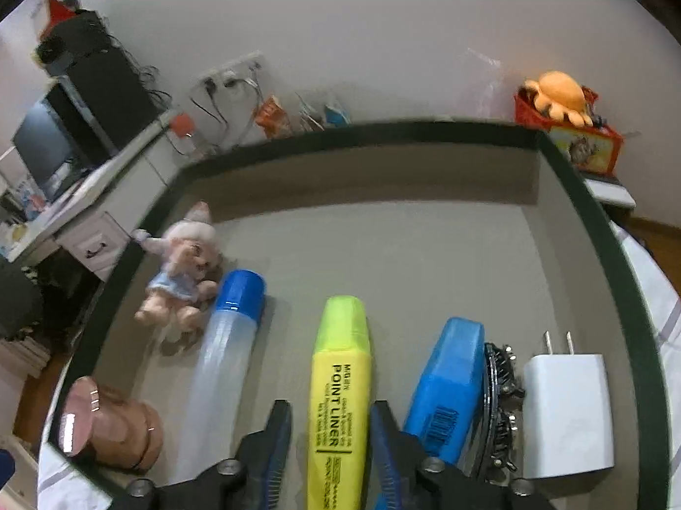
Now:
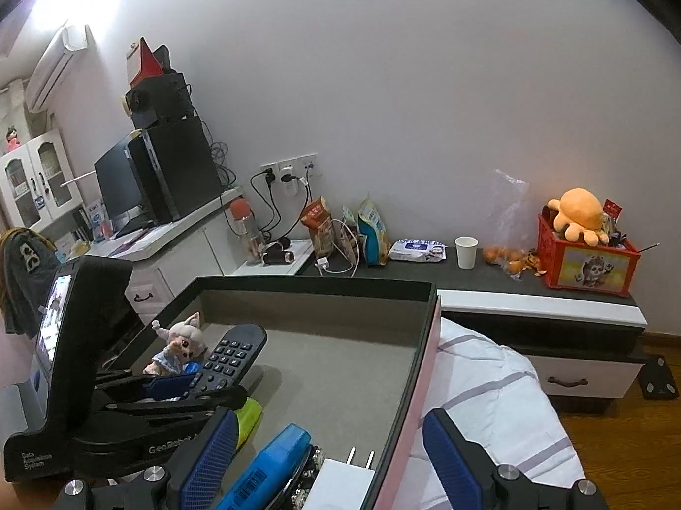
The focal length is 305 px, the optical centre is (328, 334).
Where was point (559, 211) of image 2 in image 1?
[538, 92]
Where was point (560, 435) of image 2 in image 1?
[674, 295]
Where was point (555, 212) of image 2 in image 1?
[533, 93]
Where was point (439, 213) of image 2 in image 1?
[408, 96]
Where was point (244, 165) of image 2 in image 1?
[179, 82]
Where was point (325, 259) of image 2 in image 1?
hidden
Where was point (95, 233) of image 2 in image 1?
[28, 211]
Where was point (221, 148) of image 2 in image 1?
[150, 73]
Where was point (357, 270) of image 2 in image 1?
hidden
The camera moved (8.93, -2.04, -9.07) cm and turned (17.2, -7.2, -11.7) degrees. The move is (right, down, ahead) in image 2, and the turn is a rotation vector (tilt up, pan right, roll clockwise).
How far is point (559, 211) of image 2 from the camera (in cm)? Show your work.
Match in image 1: (538, 92)
Lens distortion: too large to triangulate
Estimated depth ≈ 64.5 cm
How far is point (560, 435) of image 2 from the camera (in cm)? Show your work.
Match in image 1: (674, 295)
Lens distortion: too large to triangulate
Estimated depth ≈ 15.6 cm
